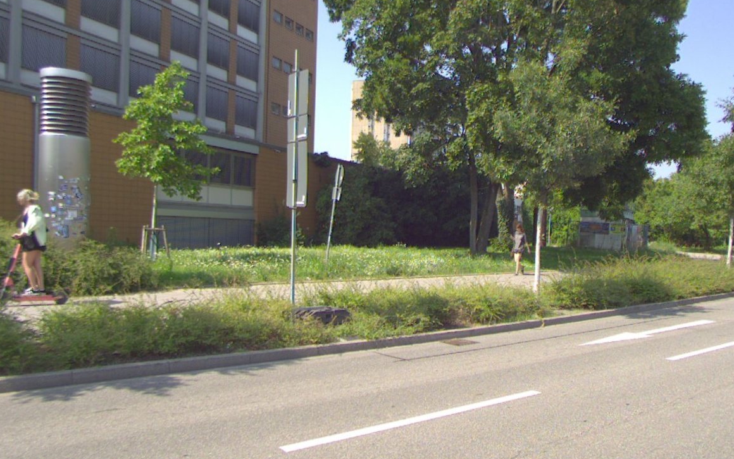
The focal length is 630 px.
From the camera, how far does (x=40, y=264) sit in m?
11.0

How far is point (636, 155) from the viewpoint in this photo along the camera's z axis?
28448 mm

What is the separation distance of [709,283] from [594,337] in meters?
8.91

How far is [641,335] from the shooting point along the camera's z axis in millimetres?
10048

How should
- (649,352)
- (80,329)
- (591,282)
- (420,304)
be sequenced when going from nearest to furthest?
(80,329)
(649,352)
(420,304)
(591,282)

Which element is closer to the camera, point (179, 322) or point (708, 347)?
point (179, 322)

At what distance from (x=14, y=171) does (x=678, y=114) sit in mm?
23052

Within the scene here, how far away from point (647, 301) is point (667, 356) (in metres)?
6.58

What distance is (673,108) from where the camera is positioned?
2408 centimetres

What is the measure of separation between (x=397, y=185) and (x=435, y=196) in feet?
7.55

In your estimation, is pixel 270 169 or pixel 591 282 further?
pixel 270 169

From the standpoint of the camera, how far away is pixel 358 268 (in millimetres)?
17713

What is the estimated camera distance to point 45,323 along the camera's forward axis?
24.2 feet

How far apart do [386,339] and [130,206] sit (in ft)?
53.1

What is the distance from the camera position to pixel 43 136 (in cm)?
1256

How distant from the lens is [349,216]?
31.8 m

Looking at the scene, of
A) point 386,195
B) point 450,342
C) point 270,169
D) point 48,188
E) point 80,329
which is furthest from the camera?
point 386,195

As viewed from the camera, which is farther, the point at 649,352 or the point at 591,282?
the point at 591,282

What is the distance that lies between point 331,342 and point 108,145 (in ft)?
53.4

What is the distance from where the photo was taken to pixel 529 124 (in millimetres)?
12480

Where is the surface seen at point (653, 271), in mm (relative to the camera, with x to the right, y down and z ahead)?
(7227, 1023, 15597)

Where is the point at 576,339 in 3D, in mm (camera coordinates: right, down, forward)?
(3220, 1630, 9561)

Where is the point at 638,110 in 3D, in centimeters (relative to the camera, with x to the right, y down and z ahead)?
(1064, -447, 2441)
